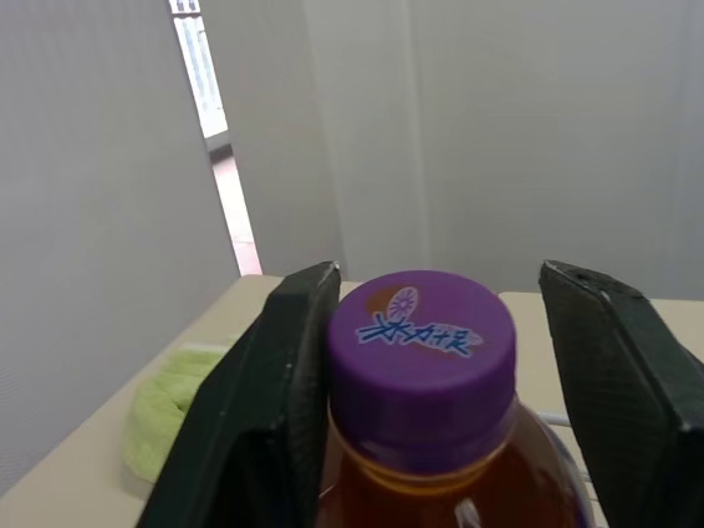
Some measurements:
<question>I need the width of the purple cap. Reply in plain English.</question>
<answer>The breadth of the purple cap is about 26 mm.</answer>
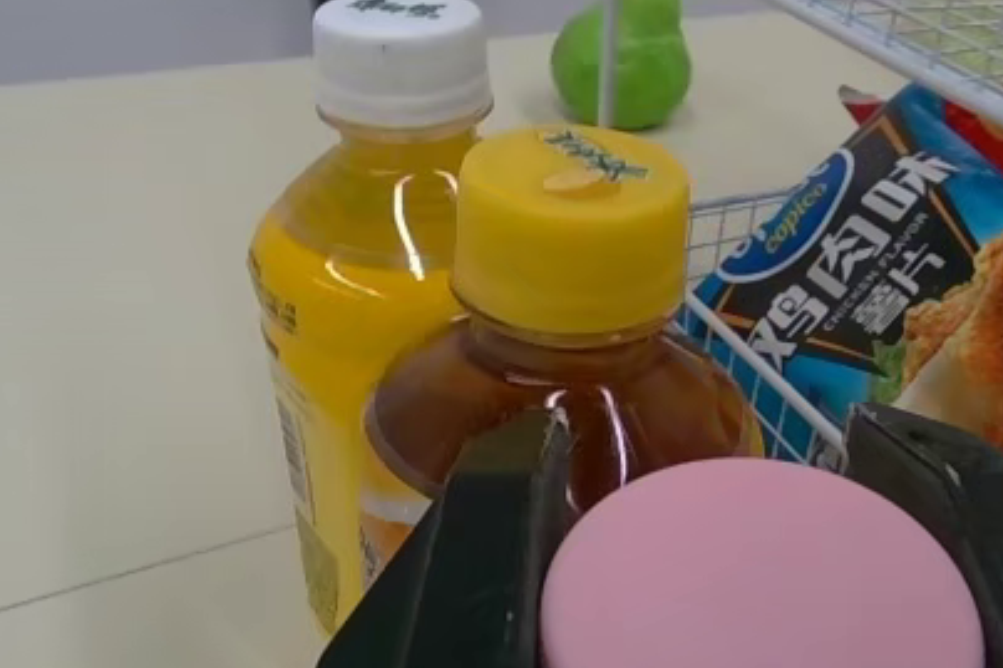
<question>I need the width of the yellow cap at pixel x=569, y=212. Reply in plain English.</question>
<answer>The breadth of the yellow cap at pixel x=569, y=212 is about 27 mm.</answer>
